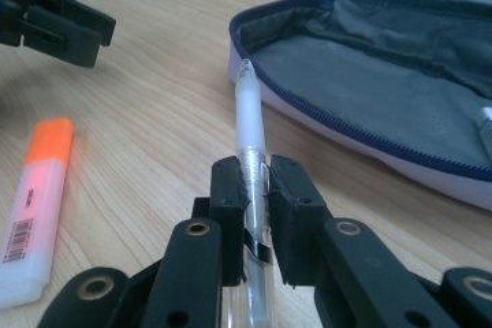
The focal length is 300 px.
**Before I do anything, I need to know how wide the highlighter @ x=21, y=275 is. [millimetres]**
25 millimetres

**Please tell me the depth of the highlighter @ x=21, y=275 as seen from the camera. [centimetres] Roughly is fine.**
14 centimetres

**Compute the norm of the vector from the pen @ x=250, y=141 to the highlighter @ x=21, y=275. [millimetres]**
128 millimetres

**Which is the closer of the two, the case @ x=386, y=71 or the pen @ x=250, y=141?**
the pen

